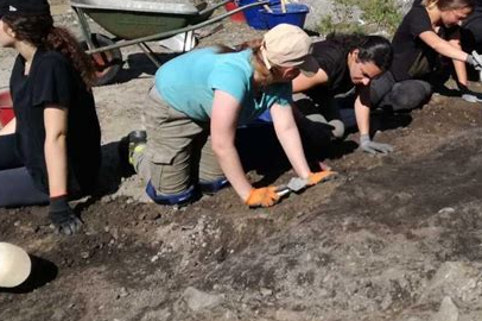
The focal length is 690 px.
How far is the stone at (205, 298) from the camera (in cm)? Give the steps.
Opposite edges: (183, 294), (220, 303)
True span ≈ 15.4 cm
Span in the image = √((220 − 183)² + (303 − 294)²) = 38 px
Distance from the camera = focal length × true span / span in the image = 690 × 15.4 / 38 = 279.6 cm
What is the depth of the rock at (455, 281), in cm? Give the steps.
Opposite edges: (429, 282), (481, 282)
True span ≈ 19.0 cm
Span in the image = 481 − 429 = 52 px
Distance from the camera = focal length × true span / span in the image = 690 × 19.0 / 52 = 252.1 cm
